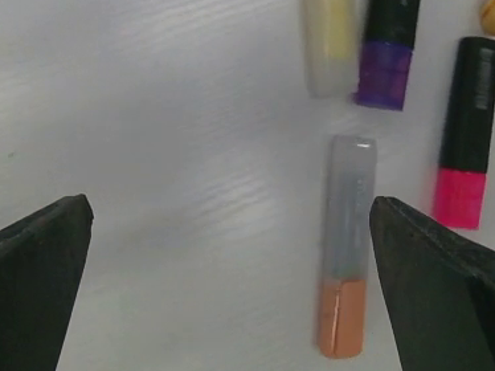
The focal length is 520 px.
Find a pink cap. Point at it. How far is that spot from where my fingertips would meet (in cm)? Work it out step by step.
Where the fingertips would meet: pixel (229, 205), depth ≈ 14.9 cm
Pink cap: pixel (459, 194), depth ≈ 27.9 cm
Ahead = object depth − fingertip depth = 27.9 − 14.9 = 13.0 cm
Right of the fingertips ≈ 11.9 cm
Down from the fingertips ≈ 0.8 cm
Total distance = √(ahead² + right² + down²) = √(13.0² + 11.9² + 0.8²) = 17.6 cm
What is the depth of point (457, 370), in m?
0.089
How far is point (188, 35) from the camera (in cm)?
24.1
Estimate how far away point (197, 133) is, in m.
0.248
